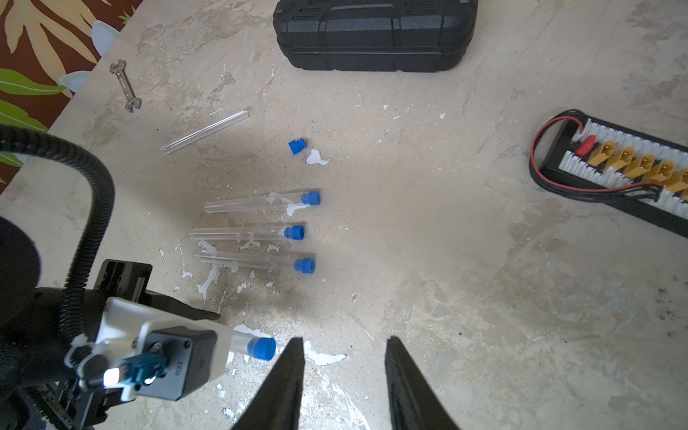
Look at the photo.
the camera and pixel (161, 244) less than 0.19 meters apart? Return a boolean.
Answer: false
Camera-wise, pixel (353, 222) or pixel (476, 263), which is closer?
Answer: Pixel (476, 263) is the nearer one.
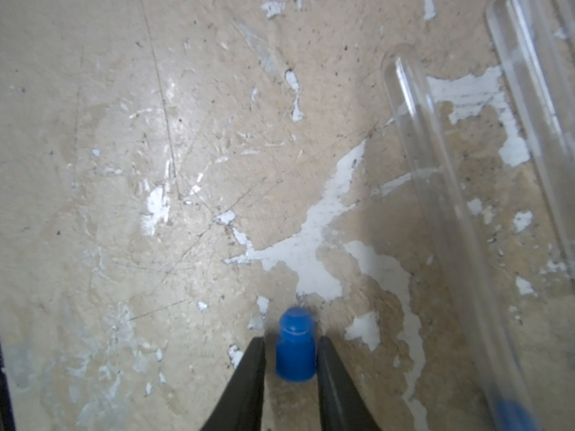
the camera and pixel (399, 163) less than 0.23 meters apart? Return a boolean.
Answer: true
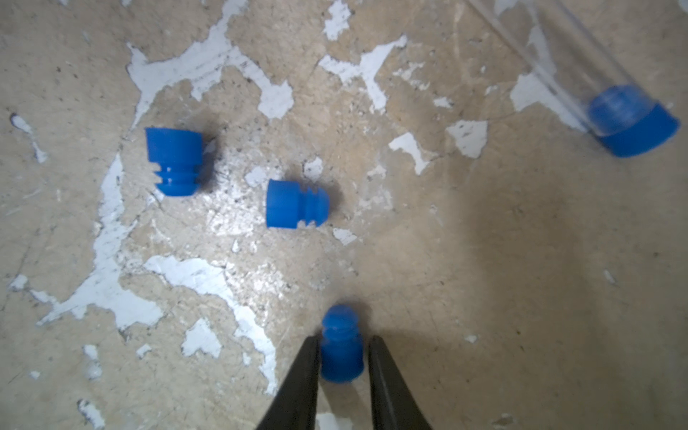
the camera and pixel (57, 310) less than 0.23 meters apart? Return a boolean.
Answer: true
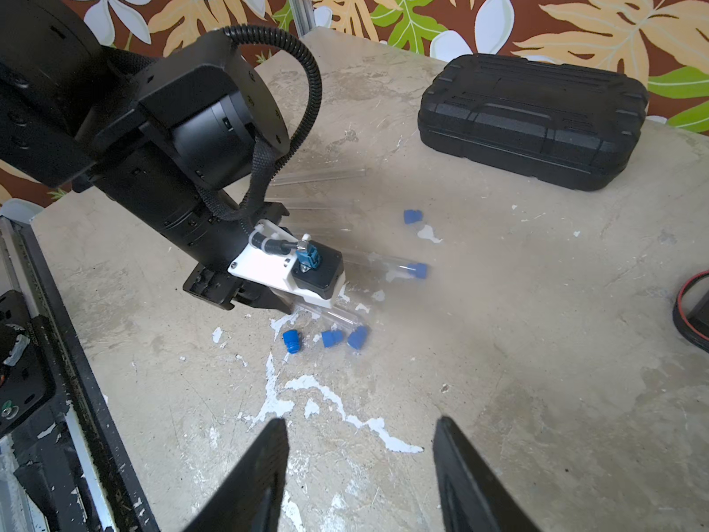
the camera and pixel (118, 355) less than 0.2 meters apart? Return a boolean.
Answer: false
